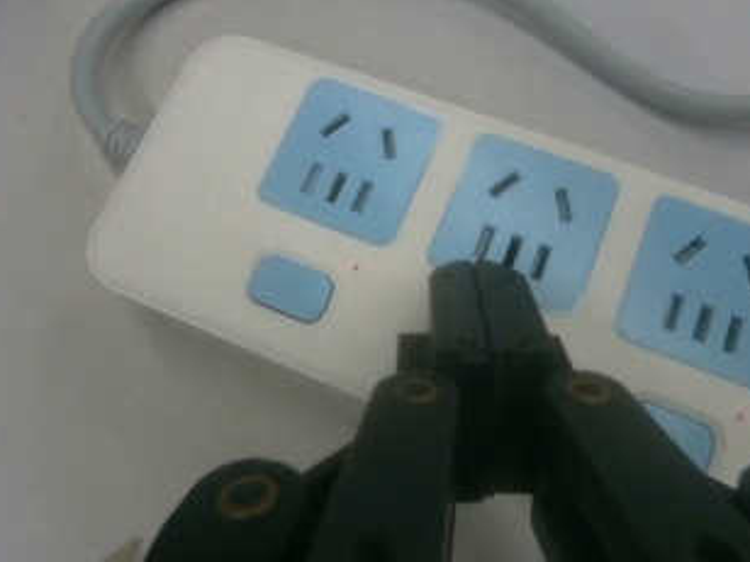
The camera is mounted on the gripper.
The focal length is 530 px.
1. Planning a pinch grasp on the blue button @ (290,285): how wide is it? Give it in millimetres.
My estimate is 12 millimetres.
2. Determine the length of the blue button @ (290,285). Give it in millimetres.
That's around 18 millimetres.
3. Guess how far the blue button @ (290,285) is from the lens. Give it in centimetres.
It's about 11.6 centimetres away.
